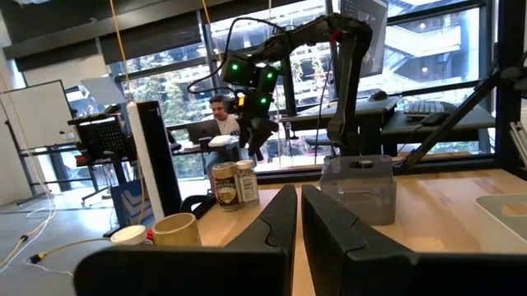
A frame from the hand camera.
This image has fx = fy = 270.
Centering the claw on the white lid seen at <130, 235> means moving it 194 millimeters left and 175 millimeters down.
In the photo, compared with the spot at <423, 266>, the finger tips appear higher.
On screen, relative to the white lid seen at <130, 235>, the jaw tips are higher.
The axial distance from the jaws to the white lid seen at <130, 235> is 200 millimeters.
